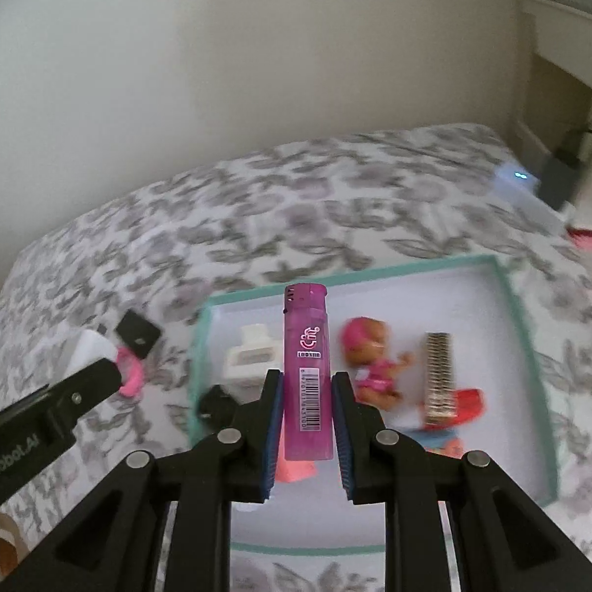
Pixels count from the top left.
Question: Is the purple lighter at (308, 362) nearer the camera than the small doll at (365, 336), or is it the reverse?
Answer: The purple lighter

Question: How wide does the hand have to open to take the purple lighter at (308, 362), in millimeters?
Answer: About 19 millimeters

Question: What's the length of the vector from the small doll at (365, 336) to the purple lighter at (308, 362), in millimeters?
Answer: About 115 millimeters

